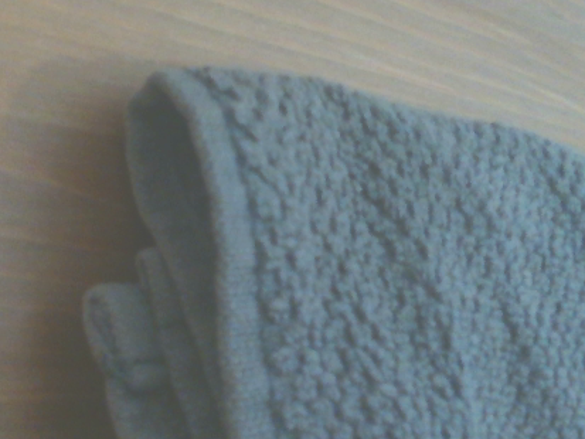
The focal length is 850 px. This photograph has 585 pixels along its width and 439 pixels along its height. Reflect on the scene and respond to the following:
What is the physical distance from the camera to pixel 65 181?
133 millimetres

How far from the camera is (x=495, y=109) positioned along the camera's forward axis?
0.211 m

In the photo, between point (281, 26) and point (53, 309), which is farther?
point (281, 26)

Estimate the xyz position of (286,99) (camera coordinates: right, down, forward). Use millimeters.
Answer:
(-1, -20, 139)

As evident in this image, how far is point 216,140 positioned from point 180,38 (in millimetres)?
32

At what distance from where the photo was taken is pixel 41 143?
0.130 m

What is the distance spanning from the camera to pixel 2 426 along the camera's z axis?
0.123 m

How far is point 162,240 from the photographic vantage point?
0.430ft

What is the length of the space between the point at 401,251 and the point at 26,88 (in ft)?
0.218

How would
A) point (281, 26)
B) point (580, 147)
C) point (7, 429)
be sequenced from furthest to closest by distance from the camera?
point (580, 147) > point (281, 26) > point (7, 429)

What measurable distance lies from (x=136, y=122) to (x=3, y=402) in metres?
0.046

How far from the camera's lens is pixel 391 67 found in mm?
187

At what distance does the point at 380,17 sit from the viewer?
18.6 centimetres

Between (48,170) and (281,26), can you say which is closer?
(48,170)

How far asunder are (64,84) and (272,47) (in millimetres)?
46

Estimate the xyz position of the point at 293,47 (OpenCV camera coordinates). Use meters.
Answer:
(0.000, -0.034, 0.169)

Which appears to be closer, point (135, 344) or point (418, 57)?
point (135, 344)

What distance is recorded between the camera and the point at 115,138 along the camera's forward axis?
5.49 inches

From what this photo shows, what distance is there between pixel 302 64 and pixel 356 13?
21mm

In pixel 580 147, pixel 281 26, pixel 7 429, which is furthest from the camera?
pixel 580 147

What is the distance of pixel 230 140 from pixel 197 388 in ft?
0.121

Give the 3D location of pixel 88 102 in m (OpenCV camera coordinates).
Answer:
(-0.033, -0.019, 0.137)

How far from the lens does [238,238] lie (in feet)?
0.410
